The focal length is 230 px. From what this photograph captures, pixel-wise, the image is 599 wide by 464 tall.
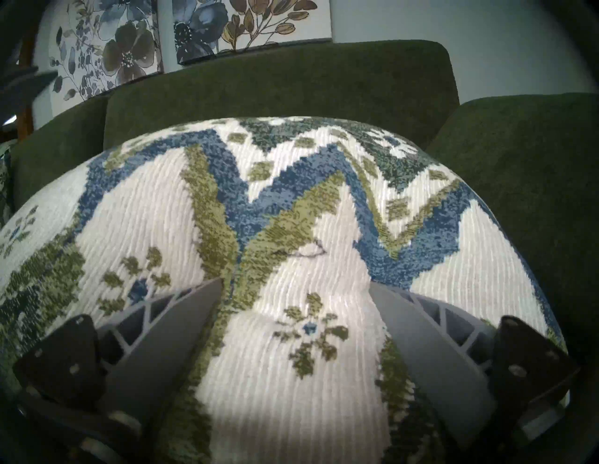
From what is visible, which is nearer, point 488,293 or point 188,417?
point 188,417

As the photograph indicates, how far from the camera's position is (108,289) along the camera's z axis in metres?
0.087

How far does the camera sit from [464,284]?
92 mm

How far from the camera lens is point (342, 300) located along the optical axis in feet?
0.317

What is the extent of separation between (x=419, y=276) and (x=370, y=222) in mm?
34

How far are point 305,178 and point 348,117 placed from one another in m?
0.432

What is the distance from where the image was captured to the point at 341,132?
13.4 cm

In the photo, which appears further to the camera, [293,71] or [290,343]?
[293,71]

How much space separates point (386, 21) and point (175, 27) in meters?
0.818

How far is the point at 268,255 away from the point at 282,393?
0.179 ft

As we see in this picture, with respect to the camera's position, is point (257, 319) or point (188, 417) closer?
point (188, 417)

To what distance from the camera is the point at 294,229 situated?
10.5cm

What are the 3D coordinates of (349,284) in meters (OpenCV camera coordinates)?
(0.024, 0.024, 0.101)

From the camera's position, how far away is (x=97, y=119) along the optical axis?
0.607 meters

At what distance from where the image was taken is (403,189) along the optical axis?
0.120 metres

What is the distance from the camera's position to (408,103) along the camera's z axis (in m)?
0.456

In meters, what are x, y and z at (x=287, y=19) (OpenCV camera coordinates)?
(-0.031, -0.762, 0.709)
